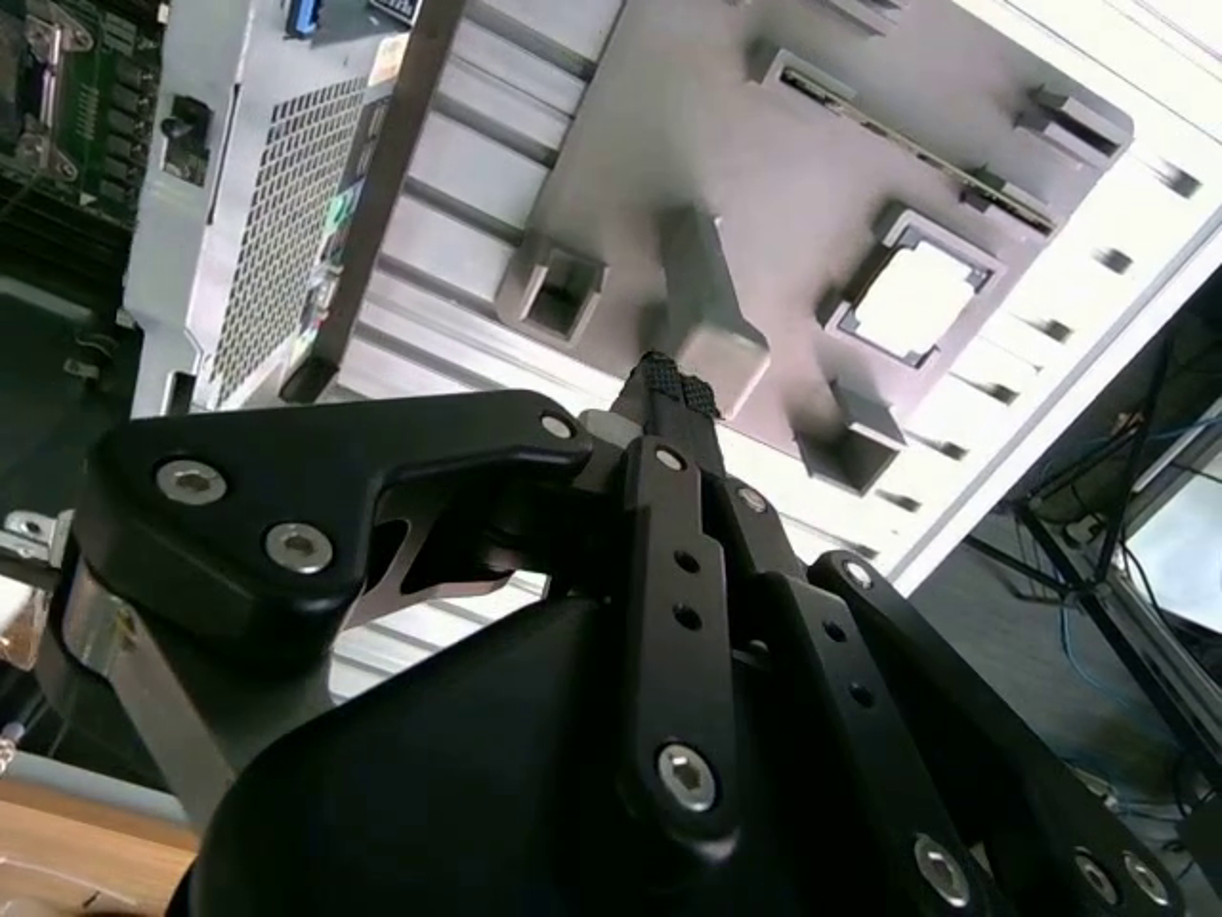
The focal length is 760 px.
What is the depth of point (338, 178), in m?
0.290
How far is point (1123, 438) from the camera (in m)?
1.215
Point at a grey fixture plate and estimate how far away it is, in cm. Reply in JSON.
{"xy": [676, 128], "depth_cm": 32.6}
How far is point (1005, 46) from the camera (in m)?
0.304
